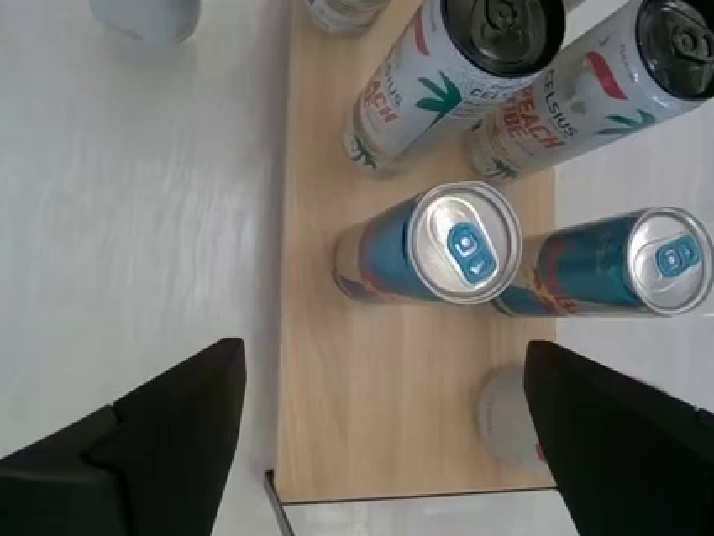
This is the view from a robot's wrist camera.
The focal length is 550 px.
**Question:** From the camera, how far is the spot at pixel (155,110), in metres? Tell me briefly.
**Answer:** Its depth is about 0.368 m.

**Question:** Is it the spot at pixel (669,471) or the spot at pixel (545,336) that's farther from the camera? Tell me briefly.
**Answer:** the spot at pixel (545,336)

**Question:** the spot at pixel (17,215) or the spot at pixel (434,303) nearer to camera
Tell me briefly.
**Answer:** The spot at pixel (434,303), by the look of it.

**Question:** hey which is further back, the spot at pixel (27,170) or the spot at pixel (595,397)
Tell me briefly.
**Answer:** The spot at pixel (27,170) sits farther back.

**Question:** What's the distance between the spot at pixel (669,471) and the spot at pixel (27,170), in metres? Tell me briefly.
**Answer:** About 0.383 m.

